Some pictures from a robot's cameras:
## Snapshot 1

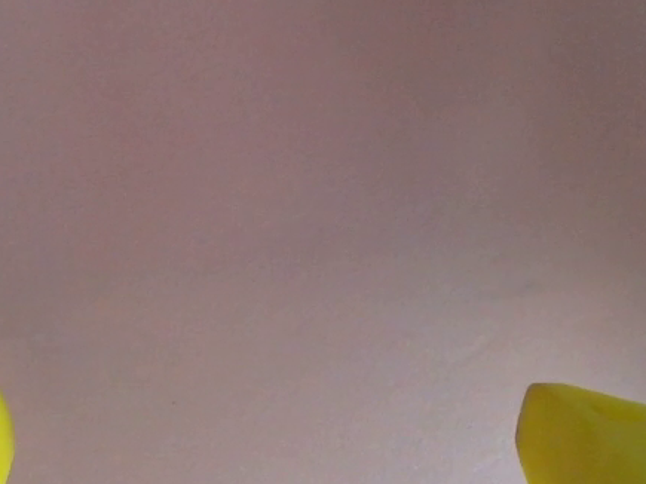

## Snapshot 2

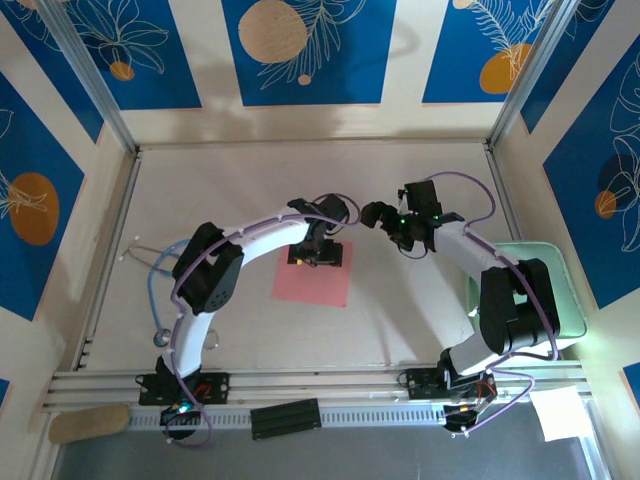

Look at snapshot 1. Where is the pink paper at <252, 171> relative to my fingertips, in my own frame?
0.2 centimetres left / 3.2 centimetres up / 2.4 centimetres forward
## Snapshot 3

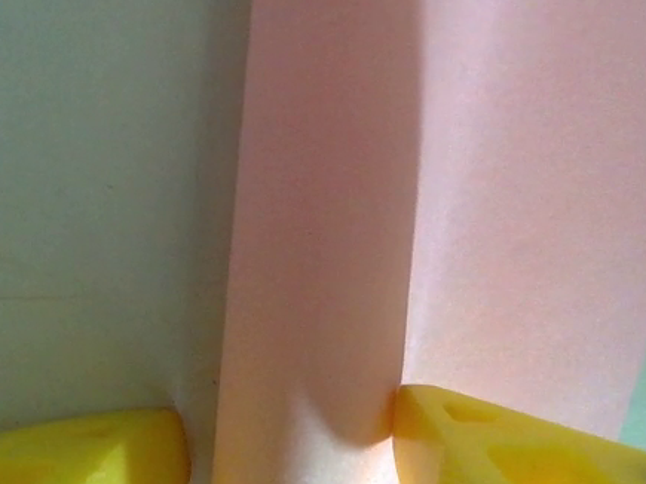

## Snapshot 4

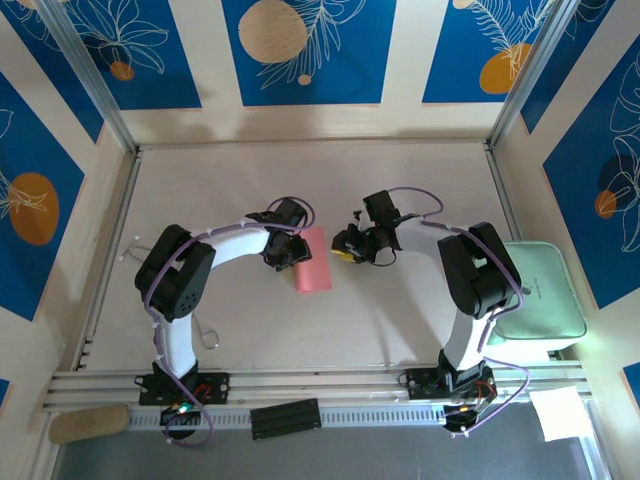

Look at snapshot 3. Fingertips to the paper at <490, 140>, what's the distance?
5.5 centimetres
